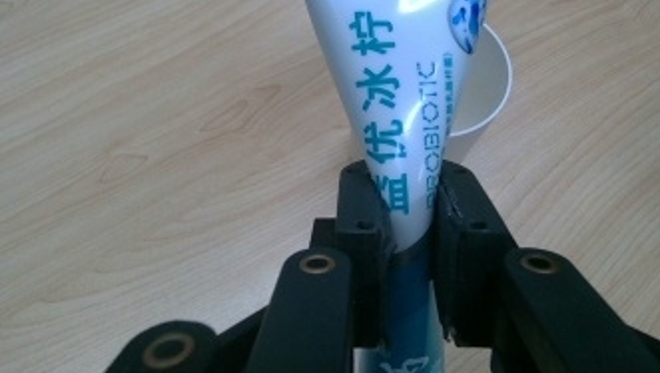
Of the mug located at <487, 82> and the toothpaste tube located at <405, 92>, the more remote from the camera is the mug.
The depth at the spot at pixel <589, 106> is 11.7in.
Comparing the spot at pixel <481, 254> with the spot at pixel <561, 180>, the nearer to the camera is the spot at pixel <481, 254>.
The depth at the spot at pixel <232, 120> is 11.7in.
The estimated distance from the spot at pixel <48, 184> to the toothpaste tube located at <405, 92> is 11.0in.
The range from the camera to the spot at pixel <589, 324> is 2.2in.
From the lens, the spot at pixel <144, 204> is about 10.9in away.
The spot at pixel <48, 184> lies at roughly 11.1in from the camera.
